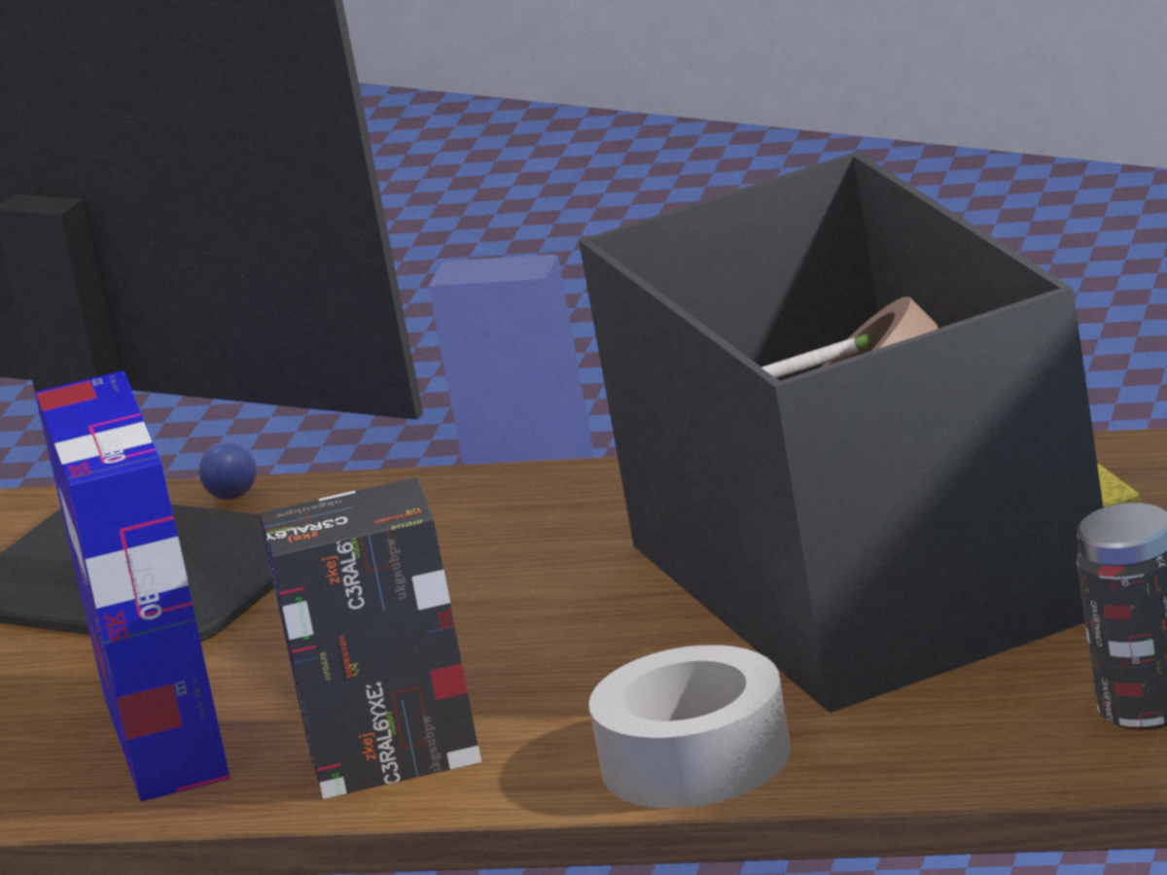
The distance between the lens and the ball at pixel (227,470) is 369 cm.
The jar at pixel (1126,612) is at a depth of 316 cm.
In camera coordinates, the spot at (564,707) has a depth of 335 cm.
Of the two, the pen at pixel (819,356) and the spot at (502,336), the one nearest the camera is the pen at pixel (819,356).
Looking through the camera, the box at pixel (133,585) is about 327 cm away.
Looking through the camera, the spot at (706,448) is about 334 cm away.
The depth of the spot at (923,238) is 344 cm.
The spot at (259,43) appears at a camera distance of 336 cm.
